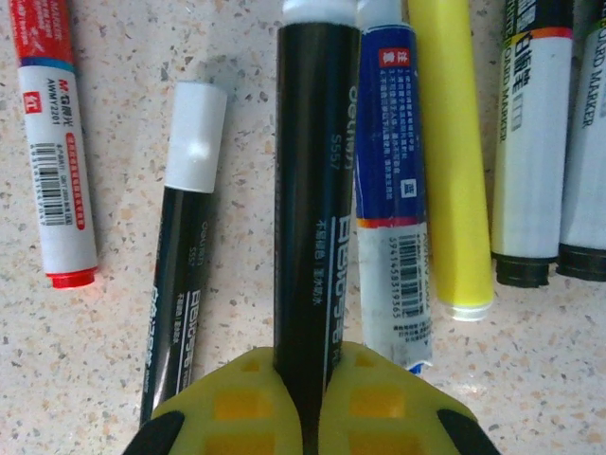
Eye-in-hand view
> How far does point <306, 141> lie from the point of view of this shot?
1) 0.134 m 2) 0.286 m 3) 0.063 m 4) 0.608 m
3)
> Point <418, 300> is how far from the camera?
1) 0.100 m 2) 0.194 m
1)
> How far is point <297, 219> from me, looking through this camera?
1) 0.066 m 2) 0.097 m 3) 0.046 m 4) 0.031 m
1)
